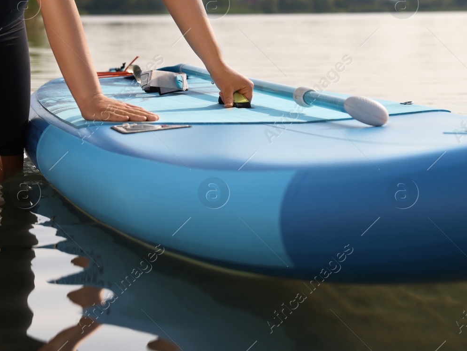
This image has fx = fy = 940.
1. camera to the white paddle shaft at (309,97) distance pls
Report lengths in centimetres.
About 177.4 cm.
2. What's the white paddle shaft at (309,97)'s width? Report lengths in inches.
Close to 1.3 in.
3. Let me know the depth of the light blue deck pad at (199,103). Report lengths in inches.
The light blue deck pad at (199,103) sits about 75.9 in away.
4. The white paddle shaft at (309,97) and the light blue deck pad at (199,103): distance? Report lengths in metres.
Estimated: 0.273 m.
